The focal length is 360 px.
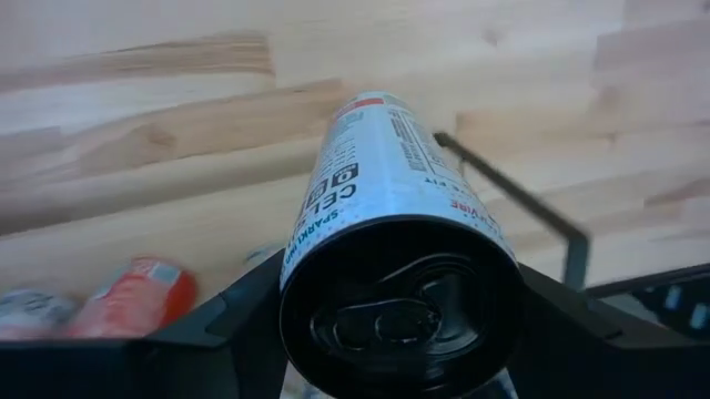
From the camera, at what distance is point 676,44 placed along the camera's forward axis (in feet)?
0.998

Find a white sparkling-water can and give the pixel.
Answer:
(382, 190)

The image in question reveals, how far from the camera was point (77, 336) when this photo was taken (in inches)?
7.89

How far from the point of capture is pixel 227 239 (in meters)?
0.277

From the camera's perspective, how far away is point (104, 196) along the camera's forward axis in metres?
0.296

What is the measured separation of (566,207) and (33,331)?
45.2 centimetres

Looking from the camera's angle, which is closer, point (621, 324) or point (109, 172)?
point (621, 324)

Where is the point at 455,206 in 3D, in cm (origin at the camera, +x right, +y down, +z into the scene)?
(2.0, 0.1, 7.6)

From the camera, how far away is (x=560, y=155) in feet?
1.097

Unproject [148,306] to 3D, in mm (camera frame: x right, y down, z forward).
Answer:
(-134, 66, 228)

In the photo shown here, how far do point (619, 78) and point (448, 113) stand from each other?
155 millimetres

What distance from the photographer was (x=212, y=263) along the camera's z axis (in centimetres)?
28.3

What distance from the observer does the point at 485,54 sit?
0.286m

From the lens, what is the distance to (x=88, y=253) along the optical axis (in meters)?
0.267

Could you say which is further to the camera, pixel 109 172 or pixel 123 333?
pixel 109 172

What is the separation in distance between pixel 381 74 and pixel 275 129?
0.310 ft

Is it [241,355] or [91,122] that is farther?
[91,122]

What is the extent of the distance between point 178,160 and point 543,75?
0.310 metres
